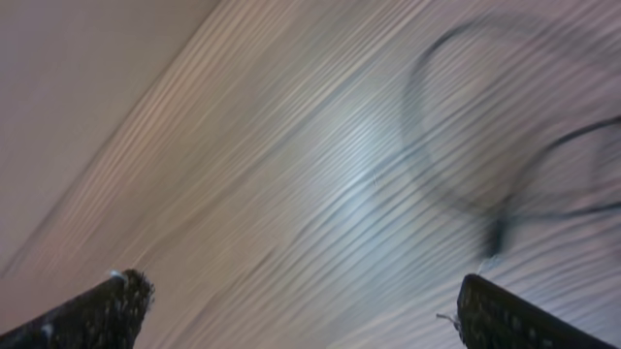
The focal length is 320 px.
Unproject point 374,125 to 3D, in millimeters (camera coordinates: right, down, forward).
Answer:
(64, -46, 303)

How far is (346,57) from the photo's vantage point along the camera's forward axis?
1.010 feet

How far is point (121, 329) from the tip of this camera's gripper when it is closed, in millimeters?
51

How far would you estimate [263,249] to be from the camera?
0.355 metres

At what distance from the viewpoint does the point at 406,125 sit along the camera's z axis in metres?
0.293

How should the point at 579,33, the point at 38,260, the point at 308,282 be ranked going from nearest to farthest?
the point at 579,33, the point at 308,282, the point at 38,260

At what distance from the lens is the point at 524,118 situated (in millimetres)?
259

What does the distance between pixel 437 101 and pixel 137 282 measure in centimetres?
27.1

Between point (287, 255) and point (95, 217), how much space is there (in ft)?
0.999

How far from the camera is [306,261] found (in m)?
0.338

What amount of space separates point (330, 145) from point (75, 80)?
274mm

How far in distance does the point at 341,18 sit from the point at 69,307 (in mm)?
311

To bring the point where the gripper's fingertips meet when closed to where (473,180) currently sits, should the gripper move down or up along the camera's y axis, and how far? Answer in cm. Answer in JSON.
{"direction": "up", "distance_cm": 2.8}

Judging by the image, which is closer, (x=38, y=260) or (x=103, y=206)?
(x=103, y=206)

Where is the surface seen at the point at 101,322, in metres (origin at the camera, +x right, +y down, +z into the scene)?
(-0.050, 0.036, 0.075)

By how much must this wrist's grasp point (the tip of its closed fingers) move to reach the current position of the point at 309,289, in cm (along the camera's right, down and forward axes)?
(0.1, 9.1, 24.4)

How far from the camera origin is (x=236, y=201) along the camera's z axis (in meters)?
0.364

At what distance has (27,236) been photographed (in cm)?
49.5

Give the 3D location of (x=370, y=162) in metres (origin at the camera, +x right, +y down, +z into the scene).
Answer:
(0.061, -0.010, 0.307)

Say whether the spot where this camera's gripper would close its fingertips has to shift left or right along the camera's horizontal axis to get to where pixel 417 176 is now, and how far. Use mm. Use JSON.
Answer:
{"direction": "right", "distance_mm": 102}

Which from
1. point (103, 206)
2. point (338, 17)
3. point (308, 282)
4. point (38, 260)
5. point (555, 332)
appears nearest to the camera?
point (555, 332)

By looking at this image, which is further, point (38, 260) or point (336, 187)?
point (38, 260)

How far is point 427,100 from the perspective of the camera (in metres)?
0.285

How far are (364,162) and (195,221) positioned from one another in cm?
22.0

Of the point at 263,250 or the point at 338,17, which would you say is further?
the point at 263,250

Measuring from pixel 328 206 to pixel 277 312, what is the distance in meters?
0.139

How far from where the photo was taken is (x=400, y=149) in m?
0.296
